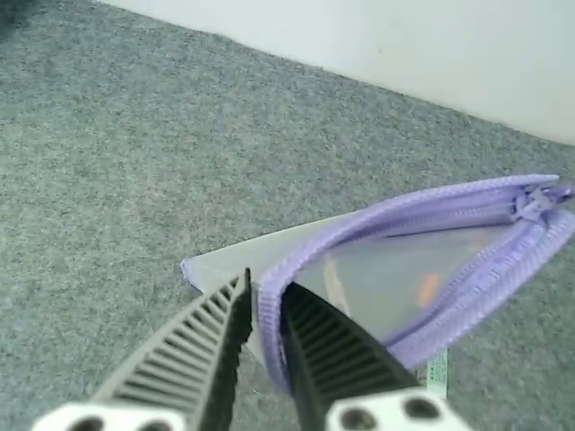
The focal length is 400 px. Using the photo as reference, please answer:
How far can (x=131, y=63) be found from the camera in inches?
15.12

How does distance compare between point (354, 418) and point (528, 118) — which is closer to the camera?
point (354, 418)

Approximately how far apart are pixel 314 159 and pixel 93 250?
0.202 meters

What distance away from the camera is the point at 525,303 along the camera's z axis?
357 millimetres

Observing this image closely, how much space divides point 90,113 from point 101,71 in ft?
0.163

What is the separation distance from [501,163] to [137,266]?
14.59 inches

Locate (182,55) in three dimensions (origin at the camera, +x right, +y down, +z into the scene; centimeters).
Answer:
(-10.2, -15.9, 40.1)

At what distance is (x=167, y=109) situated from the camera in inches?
14.53

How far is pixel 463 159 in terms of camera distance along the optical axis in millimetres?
418

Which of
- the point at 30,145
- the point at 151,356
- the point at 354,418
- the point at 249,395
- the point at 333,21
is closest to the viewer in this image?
the point at 354,418

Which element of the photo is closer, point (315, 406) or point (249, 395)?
point (315, 406)

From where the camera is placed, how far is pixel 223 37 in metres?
0.422

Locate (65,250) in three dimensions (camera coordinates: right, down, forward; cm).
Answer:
(-16.0, 2.5, 29.5)

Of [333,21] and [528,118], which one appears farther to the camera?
[528,118]

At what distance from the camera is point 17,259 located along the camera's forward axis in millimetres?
286

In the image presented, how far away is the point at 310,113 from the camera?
1.322 feet

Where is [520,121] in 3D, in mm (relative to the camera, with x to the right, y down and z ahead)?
(260, -105, 450)

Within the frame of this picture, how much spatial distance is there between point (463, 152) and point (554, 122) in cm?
11.7

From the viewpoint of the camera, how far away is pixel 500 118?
452 millimetres

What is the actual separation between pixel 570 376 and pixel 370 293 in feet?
0.614

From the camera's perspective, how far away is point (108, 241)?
30.5cm

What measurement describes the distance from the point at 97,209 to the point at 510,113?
42.4 cm

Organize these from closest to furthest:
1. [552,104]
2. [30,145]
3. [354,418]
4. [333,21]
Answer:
[354,418] → [30,145] → [333,21] → [552,104]
